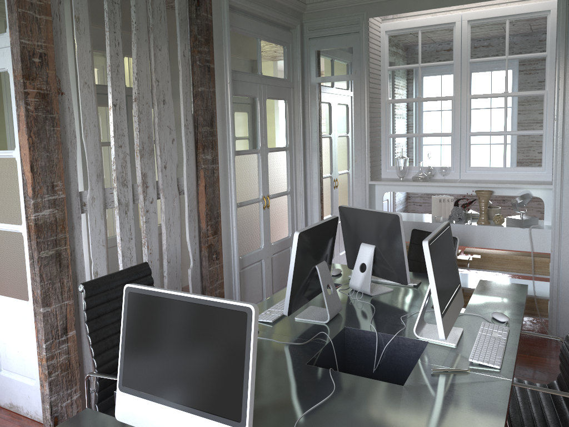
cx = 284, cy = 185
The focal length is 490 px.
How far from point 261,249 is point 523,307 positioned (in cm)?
219

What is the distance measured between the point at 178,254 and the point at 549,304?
115 inches

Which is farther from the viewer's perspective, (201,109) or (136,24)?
(201,109)

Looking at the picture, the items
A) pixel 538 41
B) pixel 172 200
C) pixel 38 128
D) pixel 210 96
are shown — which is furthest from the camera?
pixel 538 41

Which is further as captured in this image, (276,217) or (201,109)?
(276,217)

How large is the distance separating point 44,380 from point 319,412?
59.0 inches

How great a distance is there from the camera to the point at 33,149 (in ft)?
7.50

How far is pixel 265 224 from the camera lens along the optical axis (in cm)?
425

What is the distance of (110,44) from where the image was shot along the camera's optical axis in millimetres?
2718

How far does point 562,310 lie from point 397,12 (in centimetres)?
278

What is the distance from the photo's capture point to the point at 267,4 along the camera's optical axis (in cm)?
409

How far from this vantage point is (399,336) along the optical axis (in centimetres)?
225

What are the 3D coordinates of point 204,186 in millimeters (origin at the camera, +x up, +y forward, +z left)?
(-4, 3416, 557)

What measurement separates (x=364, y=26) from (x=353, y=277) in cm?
247

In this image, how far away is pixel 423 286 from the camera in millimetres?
2942

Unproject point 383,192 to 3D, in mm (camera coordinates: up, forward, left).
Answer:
(-58, 4669, -936)

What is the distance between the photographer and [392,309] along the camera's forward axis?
101 inches

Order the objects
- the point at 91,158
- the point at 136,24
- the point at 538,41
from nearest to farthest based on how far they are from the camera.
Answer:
the point at 91,158, the point at 136,24, the point at 538,41

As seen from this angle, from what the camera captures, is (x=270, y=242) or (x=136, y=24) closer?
(x=136, y=24)

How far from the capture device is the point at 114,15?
2.74 m

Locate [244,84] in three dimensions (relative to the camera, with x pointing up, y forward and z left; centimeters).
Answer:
(81, 390, 32)

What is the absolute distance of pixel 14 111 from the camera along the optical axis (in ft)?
8.94

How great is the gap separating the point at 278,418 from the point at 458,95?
11.6 feet
